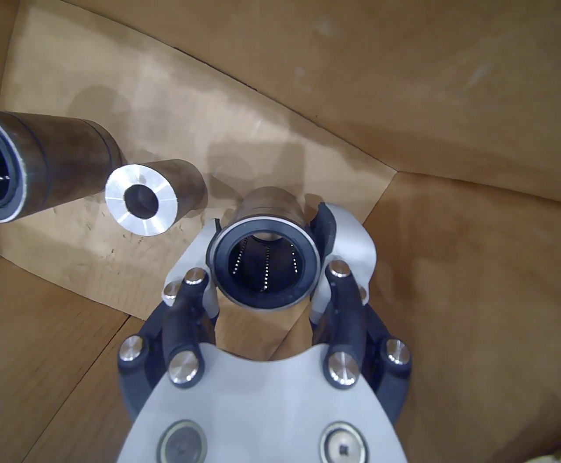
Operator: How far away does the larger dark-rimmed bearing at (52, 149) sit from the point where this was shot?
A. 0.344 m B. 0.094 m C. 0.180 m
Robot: B
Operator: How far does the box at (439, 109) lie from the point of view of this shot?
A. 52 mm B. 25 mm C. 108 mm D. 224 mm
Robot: A
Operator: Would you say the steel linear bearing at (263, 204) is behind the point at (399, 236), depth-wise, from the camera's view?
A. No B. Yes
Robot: A
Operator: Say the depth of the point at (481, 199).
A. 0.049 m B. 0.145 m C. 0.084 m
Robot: C
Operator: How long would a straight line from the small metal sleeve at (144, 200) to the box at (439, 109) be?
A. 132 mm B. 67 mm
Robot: A
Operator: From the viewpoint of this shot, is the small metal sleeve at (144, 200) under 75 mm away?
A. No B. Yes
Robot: A
